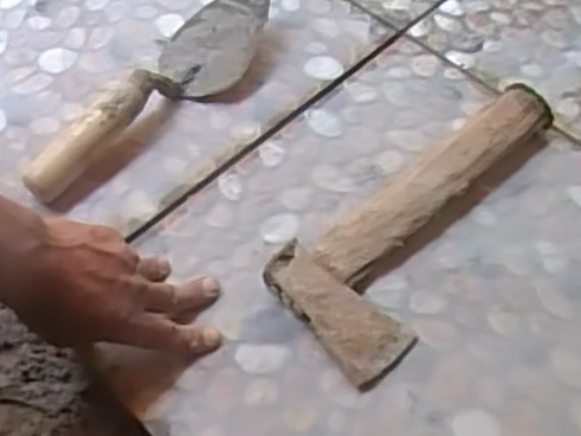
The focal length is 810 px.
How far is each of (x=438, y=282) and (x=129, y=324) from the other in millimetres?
229

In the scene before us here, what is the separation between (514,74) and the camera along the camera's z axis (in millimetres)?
729

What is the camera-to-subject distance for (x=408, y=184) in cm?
61.9

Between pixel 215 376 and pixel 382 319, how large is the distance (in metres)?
0.120

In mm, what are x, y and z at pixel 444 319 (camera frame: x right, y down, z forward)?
(102, 66, 592)

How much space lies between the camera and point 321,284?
576 millimetres

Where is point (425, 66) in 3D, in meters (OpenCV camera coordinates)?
(0.116, -0.134, 0.722)

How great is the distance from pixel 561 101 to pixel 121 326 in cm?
42.2

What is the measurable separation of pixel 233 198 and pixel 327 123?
109 millimetres

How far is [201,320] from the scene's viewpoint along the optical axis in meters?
0.570

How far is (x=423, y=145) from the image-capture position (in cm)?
67.2

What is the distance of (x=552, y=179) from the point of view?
0.666 metres

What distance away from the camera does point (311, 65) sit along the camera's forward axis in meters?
0.710

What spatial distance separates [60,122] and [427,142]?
30.2 cm

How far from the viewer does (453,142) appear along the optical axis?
64.2cm

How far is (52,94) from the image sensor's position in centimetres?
68.3

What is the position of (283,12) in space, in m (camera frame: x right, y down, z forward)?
(-0.008, -0.195, 0.753)
